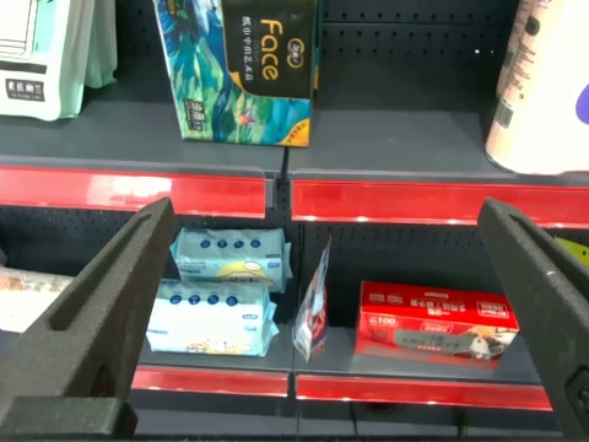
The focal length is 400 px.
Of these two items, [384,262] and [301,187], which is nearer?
[301,187]

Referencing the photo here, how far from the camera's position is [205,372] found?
0.663m

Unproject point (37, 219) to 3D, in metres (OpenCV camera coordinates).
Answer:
(-0.501, -0.003, 0.795)

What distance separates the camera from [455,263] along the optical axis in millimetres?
777

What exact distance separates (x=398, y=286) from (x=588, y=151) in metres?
0.348

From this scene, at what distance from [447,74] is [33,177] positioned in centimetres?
52.7

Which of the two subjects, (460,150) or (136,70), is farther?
(136,70)

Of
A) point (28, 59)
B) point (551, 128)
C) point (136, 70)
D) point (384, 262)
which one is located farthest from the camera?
point (384, 262)

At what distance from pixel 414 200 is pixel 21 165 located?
389mm

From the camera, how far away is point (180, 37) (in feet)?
1.192

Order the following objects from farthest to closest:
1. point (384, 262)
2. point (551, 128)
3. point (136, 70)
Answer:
point (384, 262) > point (136, 70) > point (551, 128)

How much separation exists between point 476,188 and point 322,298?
12.27 inches

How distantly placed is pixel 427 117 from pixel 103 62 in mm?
415

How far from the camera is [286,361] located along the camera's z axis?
681mm

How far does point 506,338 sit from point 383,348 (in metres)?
0.188

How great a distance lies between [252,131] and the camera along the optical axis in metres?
0.425

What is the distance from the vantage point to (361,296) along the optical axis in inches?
25.45

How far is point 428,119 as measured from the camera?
1.568 feet

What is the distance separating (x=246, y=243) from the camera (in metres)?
0.724

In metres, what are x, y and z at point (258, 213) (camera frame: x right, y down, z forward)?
(-0.036, -0.007, 0.403)

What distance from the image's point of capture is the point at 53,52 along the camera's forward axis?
1.499 feet

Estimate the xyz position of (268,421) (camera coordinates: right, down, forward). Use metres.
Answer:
(-0.056, 0.427, 0.855)
